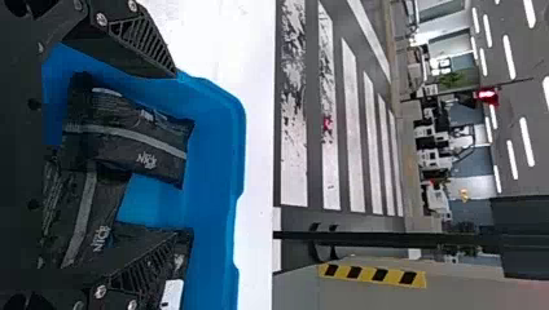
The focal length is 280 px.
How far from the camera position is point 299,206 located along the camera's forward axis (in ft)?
7.27

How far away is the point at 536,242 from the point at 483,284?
77.4 centimetres

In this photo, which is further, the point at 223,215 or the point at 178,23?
the point at 178,23

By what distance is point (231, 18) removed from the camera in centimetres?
48.5

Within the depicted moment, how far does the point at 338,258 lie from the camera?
102.81 inches

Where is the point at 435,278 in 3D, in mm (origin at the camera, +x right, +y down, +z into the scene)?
(1052, 836, 1864)

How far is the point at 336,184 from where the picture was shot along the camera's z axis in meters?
2.91

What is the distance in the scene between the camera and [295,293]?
6.548 feet

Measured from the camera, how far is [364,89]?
429.6 centimetres

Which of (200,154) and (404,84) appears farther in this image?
(404,84)

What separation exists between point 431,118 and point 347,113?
4.14m

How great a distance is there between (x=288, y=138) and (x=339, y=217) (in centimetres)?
120.0

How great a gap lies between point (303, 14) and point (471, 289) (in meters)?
2.58

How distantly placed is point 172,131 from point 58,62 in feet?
0.38

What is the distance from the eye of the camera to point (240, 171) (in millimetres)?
344

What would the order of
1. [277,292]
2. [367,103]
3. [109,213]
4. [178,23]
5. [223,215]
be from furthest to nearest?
[367,103] > [277,292] > [178,23] > [223,215] > [109,213]

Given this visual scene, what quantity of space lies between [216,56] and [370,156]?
4.00 metres

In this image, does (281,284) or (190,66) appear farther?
(281,284)

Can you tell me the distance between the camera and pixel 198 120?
0.36 m

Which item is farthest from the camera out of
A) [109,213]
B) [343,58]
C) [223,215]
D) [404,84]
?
[404,84]

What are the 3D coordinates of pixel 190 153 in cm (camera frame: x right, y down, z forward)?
(-11.2, -0.1, 35.9)

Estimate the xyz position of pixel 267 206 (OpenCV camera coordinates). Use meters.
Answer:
(-0.020, 0.094, 0.505)

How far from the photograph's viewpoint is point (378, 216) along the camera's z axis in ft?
13.65
